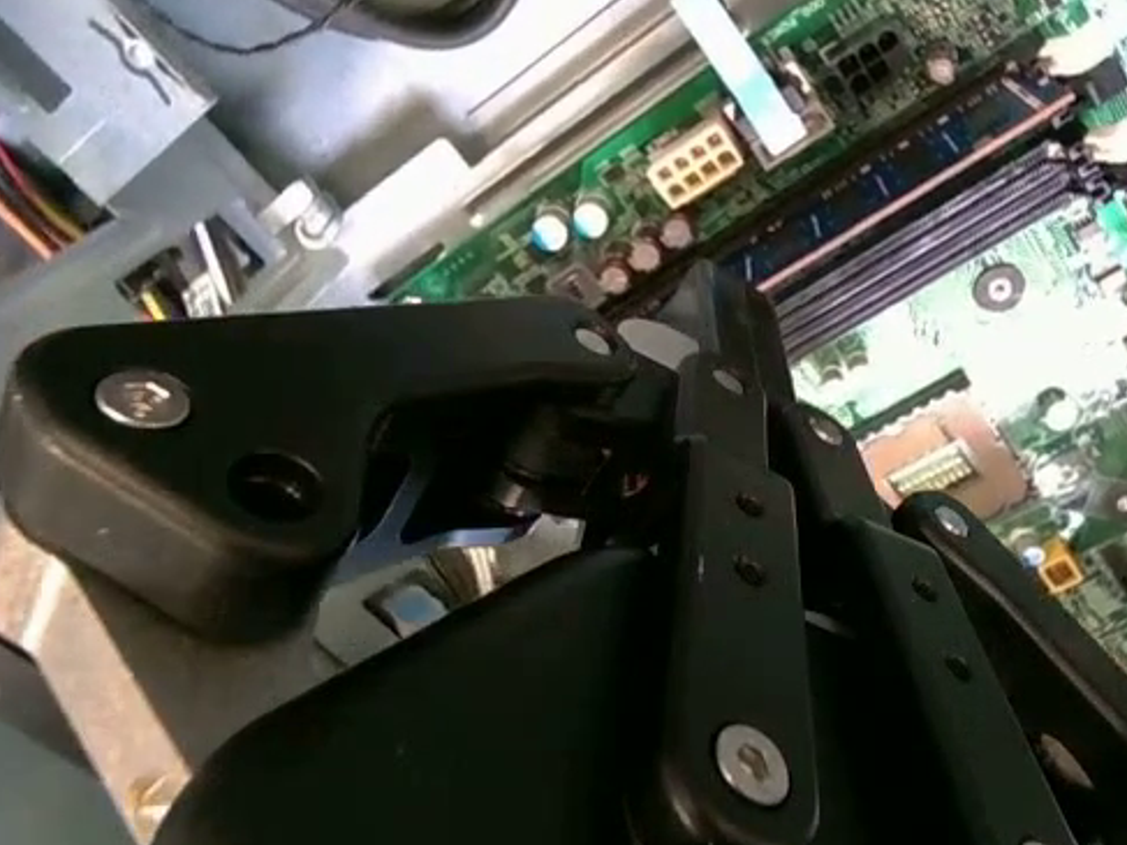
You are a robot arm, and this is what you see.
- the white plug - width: 1.3cm.
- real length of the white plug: 2.1cm.
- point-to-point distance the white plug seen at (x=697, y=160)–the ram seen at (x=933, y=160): 4.8cm.
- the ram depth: 17.4cm.
